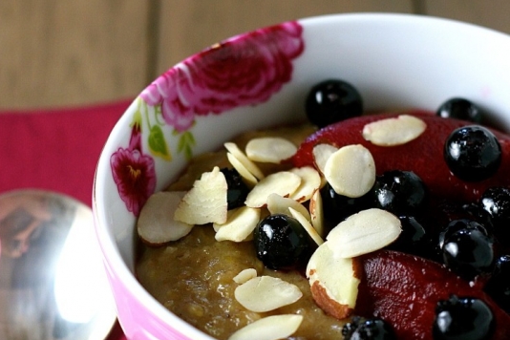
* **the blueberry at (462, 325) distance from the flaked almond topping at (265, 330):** 45mm
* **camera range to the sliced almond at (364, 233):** 318mm
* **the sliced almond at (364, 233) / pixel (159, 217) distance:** 55mm
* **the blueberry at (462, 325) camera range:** 289mm
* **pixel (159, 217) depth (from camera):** 340mm
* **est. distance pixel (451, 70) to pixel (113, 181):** 108mm
